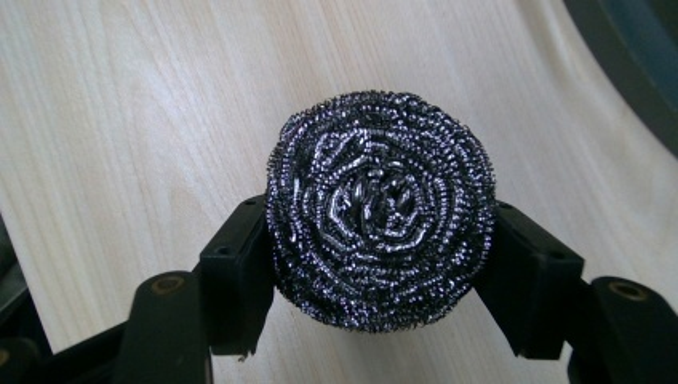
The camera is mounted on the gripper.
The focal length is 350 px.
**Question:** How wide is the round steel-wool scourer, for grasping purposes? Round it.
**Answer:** That'd be about 0.05 meters.

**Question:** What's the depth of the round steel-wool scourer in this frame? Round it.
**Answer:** It's roughly 0.07 meters from the lens.

